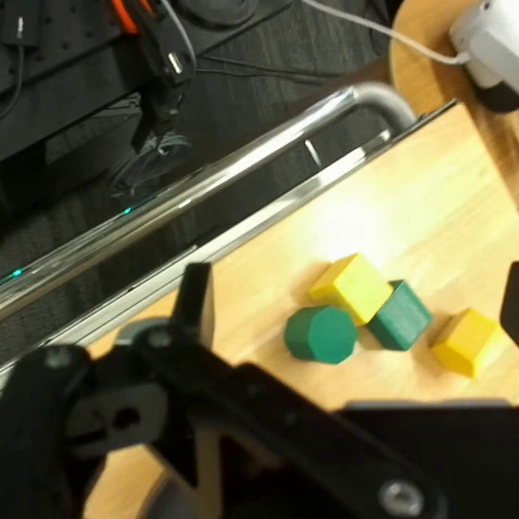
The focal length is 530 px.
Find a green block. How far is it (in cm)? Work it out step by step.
Position in the image: (402, 319)
Edges: (379, 341), (416, 296)
Span in the image = √((416 − 379)² + (341 − 296)²) = 58 px
Physical span ≈ 4.4 cm
Depth = focal length × physical span ÷ span in the image = 530 × 4.4 ÷ 58 = 40.2 cm
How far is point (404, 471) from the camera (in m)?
0.070
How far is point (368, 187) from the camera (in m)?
0.416
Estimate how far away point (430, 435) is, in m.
0.087
